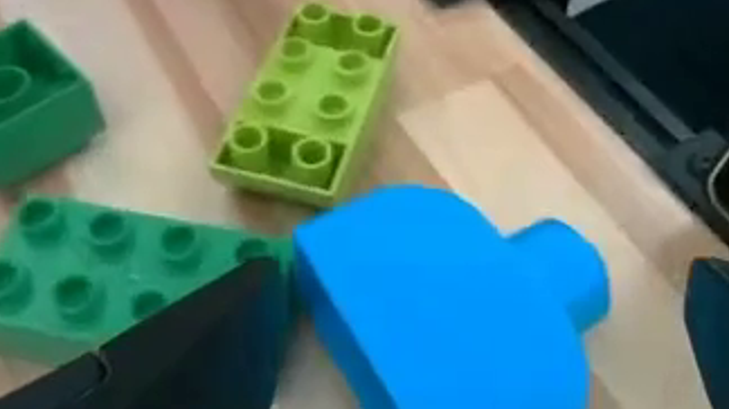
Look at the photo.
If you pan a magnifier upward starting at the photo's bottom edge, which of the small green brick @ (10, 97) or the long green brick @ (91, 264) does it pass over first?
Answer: the long green brick
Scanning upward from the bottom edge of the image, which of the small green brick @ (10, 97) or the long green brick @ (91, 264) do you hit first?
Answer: the long green brick
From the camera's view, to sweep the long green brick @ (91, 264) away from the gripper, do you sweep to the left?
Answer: yes
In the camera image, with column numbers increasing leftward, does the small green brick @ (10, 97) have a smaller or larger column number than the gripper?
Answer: larger
